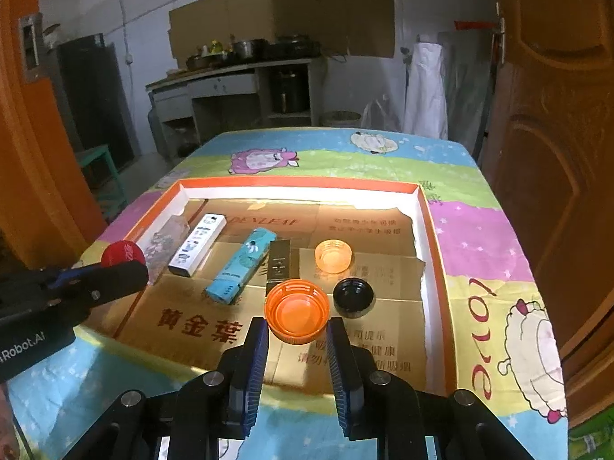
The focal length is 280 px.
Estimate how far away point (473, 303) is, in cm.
19.9
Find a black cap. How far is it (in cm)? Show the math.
Location: (353, 293)
Endpoints: (349, 277), (359, 317)
Span in pixels = √((359 − 349)² + (317 − 277)²) = 41 px
True span ≈ 3.1 cm
Depth = focal length × true span / span in pixels = 280 × 3.1 / 41 = 21.2 cm
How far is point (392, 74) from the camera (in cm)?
162.6
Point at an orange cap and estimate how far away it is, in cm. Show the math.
Location: (295, 307)
Endpoints: (281, 340), (310, 282)
Span in pixels = √((310 − 281)² + (340 − 282)²) = 65 px
True span ≈ 3.1 cm
Depth = focal length × true span / span in pixels = 280 × 3.1 / 65 = 13.4 cm
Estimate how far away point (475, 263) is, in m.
0.23
